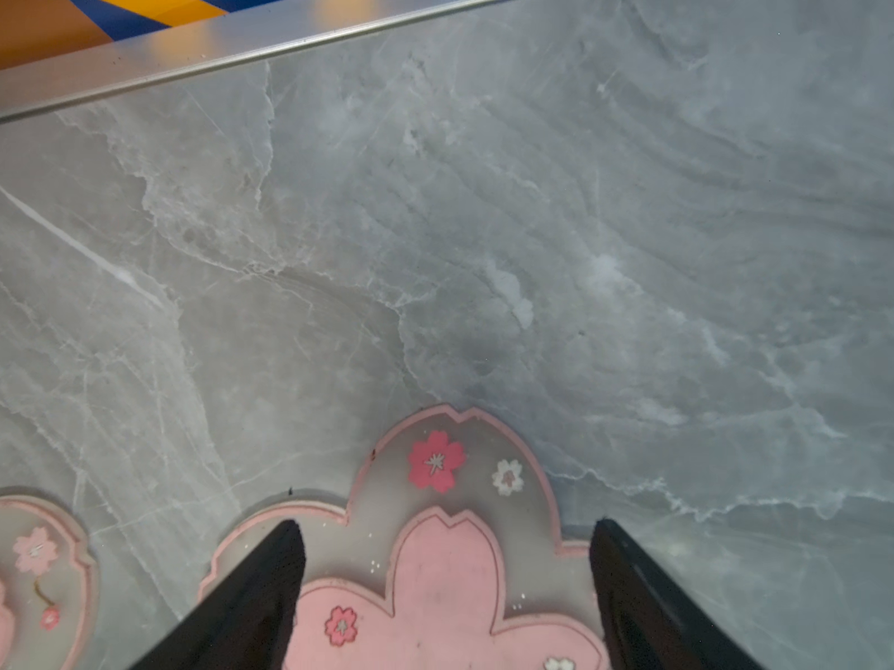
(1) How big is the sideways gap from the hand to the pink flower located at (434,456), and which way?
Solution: Left by 0.2 centimeters
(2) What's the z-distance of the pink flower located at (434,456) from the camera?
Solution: Around 12.1 centimeters
